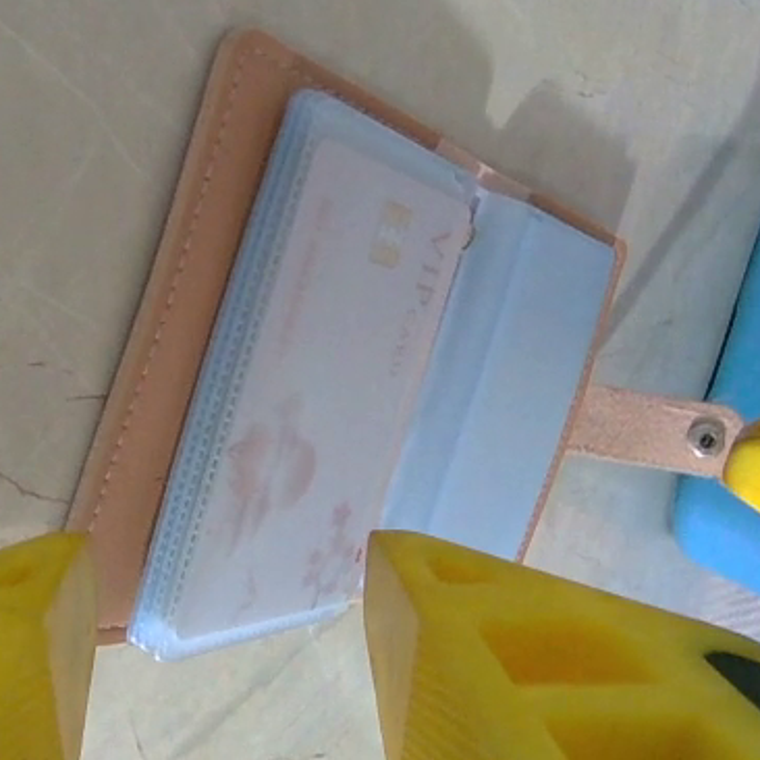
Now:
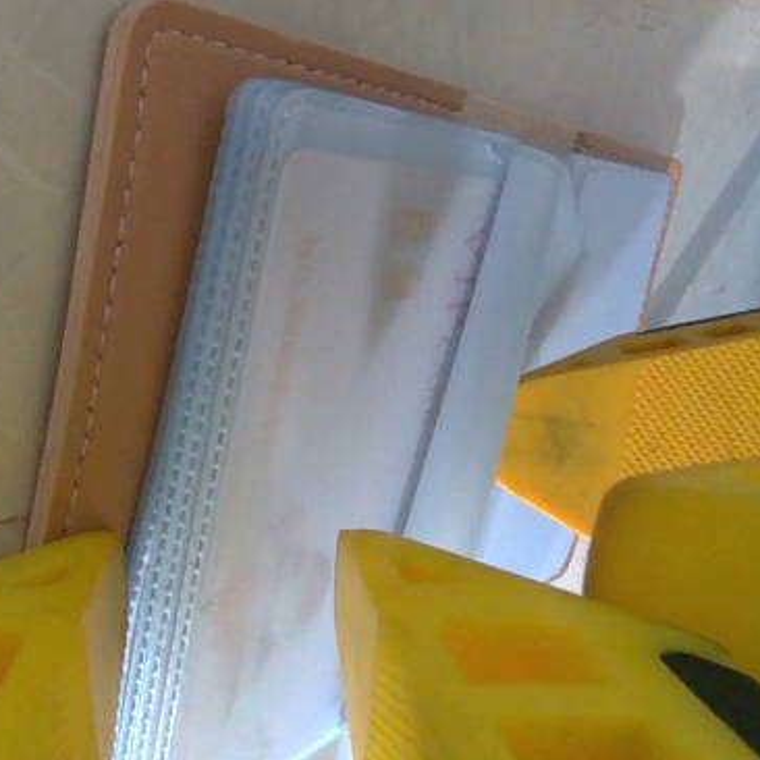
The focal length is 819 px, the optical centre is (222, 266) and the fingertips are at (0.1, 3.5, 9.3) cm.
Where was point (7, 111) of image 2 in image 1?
[125, 121]
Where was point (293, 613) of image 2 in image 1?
[286, 488]
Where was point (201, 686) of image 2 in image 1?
[214, 533]
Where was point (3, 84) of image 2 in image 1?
[124, 104]
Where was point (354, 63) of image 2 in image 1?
[365, 95]
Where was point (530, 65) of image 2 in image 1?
[488, 119]
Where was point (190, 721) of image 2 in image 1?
[210, 562]
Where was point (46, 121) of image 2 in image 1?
[147, 130]
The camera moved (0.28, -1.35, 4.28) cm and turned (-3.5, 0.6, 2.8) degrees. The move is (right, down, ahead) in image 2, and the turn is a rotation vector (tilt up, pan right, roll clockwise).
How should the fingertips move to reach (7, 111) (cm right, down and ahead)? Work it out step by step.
Same point in image 1: (125, 121)
Lens distortion: small
With the camera's turn undone = (125, 121) rotated by (3.5, -0.6, -2.8) degrees = (107, 74)
Shift in x = 107 - 7 = 100 px
Pixels from centre = 107 - 222 = -115 px
Depth = (focal length * move right - pixels from centre * move ahead) / shift = (819 * 0.28 - (-115) * 4.28) / 100 = (229.32 - (-492.2)) / 100 = 721.52 / 100 = 7.2 cm
Right of the camera = (x - centre x) * depth / focal length = (7 - 222) * 7.2 / 819 = -1.9 cm
Down from the camera = (y - centre y) * depth / focal length = (111 - 266) * 7.2 / 819 = -1.4 cm
From the fingertips = (right, down, depth) - fingertips = (-1.9, -1.4, 7.2) - (0.1, 3.5, 9.3) = (-2.0, -4.9, -2.1) cm
If I closed now, would that point be between the fingertips? no
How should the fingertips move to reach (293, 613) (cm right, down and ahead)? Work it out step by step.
Same point in image 1: (286, 488)
Lens distortion: small
With the camera's turn undone = (286, 488) rotated by (3.5, -0.6, -2.8) degrees = (286, 432)
Shift in y = 432 - 613 = -181 px
Pixels from centre = 432 - 266 = 166 px
Depth = (focal length * move down - pixels from centre * move ahead) / shift = (819 * (-1.35) - 166 * 4.28) / (-181) = (-1105.65 - 710.48) / (-181) = -1816.13 / (-181) = 10.0 cm
Right of the camera = (x - centre x) * depth / focal length = (293 - 222) * 10.0 / 819 = 0.9 cm
Down from the camera = (y - centre y) * depth / focal length = (613 - 266) * 10.0 / 819 = 4.2 cm
From the fingertips = (right, down, depth) - fingertips = (0.9, 4.2, 10.0) - (0.1, 3.5, 9.3) = (0.8, 0.7, 0.7) cm
If I closed now, would that point be between the fingertips? maybe
